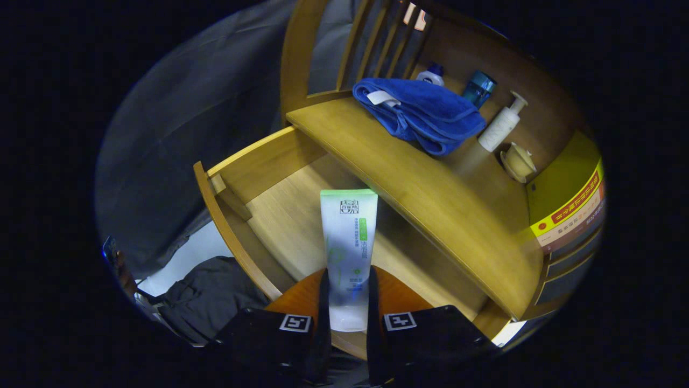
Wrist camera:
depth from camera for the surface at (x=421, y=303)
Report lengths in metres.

roughly 0.078 m

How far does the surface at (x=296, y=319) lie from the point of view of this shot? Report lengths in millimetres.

roughly 61 mm

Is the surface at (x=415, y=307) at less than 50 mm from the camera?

no

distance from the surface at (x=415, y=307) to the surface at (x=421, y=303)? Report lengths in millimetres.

roughly 6 mm

